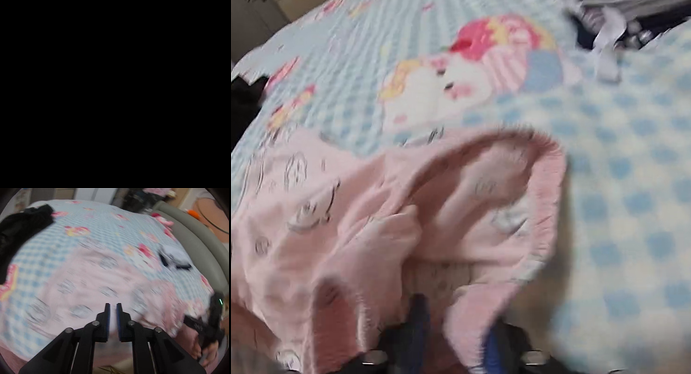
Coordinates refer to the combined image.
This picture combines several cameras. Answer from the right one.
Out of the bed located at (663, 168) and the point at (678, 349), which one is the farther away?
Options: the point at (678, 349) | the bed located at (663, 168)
the bed located at (663, 168)
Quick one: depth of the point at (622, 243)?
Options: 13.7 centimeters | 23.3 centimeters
13.7 centimeters
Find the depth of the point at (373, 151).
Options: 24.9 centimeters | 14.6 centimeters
24.9 centimeters
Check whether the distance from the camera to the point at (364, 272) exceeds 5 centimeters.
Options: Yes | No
Yes
